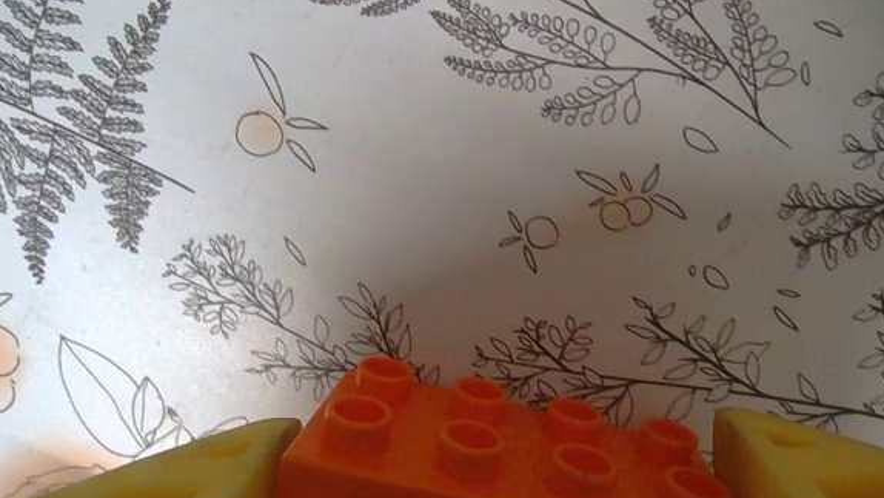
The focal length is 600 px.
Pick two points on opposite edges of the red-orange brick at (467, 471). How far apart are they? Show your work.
Real size ≈ 5.8 cm
Endpoints: (279, 471), (709, 471)
Size in the image = 709 − 279 = 430 px
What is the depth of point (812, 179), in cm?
10.0
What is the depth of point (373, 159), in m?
0.10
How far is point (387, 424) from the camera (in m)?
0.08
